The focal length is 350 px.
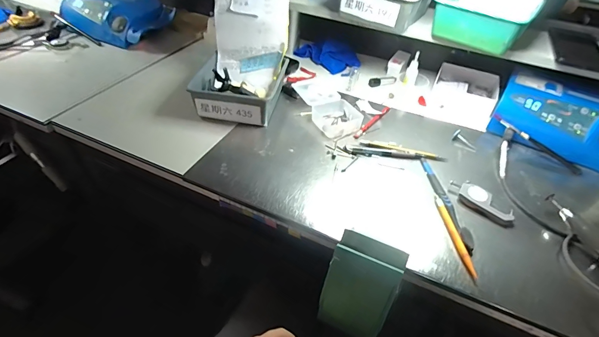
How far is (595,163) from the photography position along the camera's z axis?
0.59 m

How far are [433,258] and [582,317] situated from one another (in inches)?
6.98

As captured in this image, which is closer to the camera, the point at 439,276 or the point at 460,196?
the point at 439,276

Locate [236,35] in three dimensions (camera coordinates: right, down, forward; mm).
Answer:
(-127, -268, 694)

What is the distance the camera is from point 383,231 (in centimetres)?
48.4

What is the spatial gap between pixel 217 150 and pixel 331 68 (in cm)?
38.5

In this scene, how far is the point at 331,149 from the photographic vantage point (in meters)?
0.60

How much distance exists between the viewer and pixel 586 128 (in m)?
0.59

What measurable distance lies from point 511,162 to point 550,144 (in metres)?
0.09

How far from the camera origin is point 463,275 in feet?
1.41

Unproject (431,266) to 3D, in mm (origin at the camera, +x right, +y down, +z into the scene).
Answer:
(167, 124, 436)

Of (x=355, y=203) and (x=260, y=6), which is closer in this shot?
(x=355, y=203)

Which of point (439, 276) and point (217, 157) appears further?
point (217, 157)

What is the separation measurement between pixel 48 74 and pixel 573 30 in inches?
44.36

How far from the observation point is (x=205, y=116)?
64.1 cm

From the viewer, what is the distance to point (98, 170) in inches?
34.95

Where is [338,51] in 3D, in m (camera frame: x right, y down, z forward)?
(0.092, -0.280, 0.824)

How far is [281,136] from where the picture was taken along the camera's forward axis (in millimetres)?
626

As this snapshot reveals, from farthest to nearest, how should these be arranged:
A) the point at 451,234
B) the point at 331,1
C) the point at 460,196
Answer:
the point at 331,1
the point at 460,196
the point at 451,234

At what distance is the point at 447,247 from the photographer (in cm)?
45.7

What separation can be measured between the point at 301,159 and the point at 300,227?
0.13m

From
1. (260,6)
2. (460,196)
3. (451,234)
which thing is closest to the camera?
(451,234)

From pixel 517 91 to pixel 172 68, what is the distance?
71.5 cm
